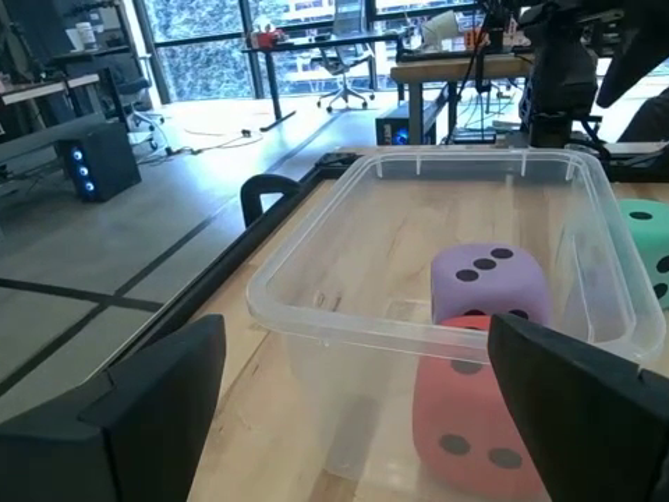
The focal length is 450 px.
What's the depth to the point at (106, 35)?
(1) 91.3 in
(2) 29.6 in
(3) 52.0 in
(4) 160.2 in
(4)

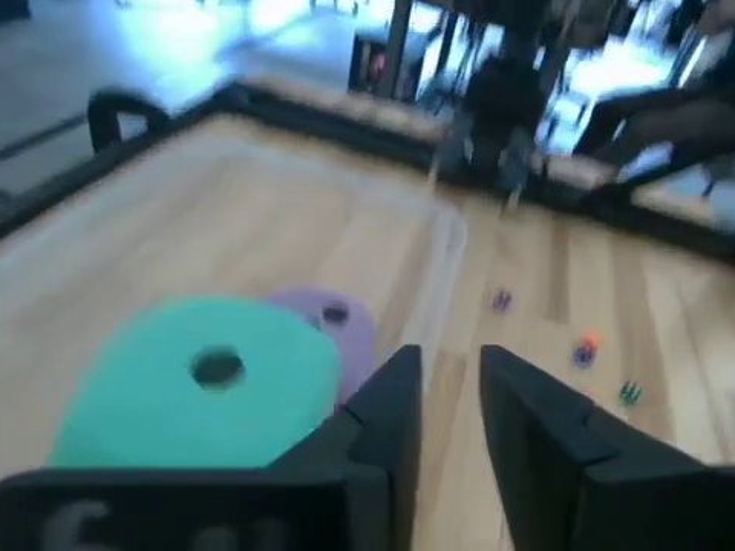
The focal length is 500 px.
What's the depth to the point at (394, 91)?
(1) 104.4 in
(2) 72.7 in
(2)

